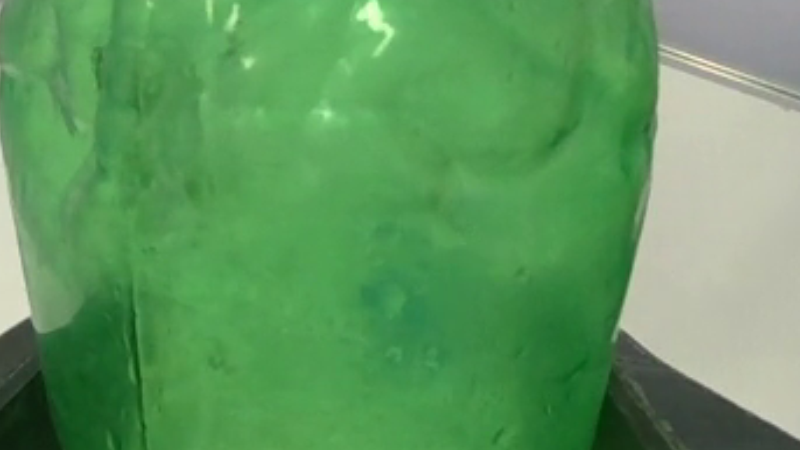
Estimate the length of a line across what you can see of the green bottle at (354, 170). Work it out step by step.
Real size ~ 5.4 cm
Edge pixels: (10, 170), (647, 170)
Apparent size = 647 - 10 = 637 px
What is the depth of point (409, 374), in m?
0.080
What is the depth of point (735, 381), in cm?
58.4
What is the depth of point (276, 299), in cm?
7.5
